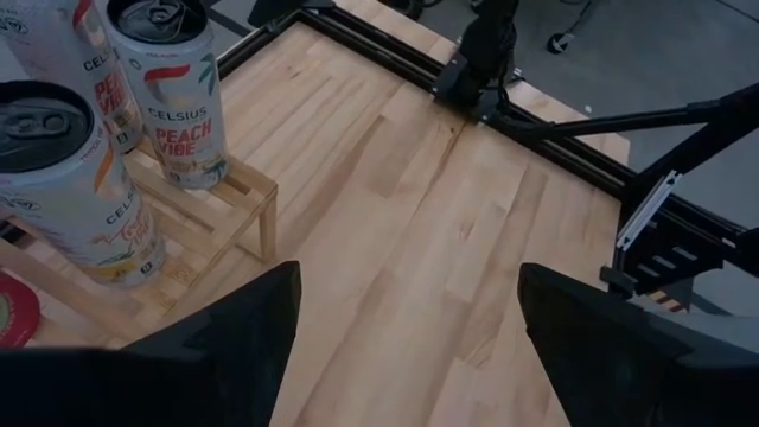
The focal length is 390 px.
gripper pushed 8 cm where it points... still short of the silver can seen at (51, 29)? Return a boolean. true
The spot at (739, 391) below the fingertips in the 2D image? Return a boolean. True.
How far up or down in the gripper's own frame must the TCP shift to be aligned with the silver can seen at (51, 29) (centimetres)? The up/down move of the end effector in its own frame that lines it up with the silver can seen at (51, 29) is 8.4 cm up.
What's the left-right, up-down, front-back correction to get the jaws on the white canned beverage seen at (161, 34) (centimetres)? The fingertips need to go 14.0 cm left, 8.0 cm up and 14.9 cm forward.
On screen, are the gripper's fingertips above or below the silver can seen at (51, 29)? In the image, the gripper's fingertips are below the silver can seen at (51, 29).
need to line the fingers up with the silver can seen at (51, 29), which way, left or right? Left, no doubt.
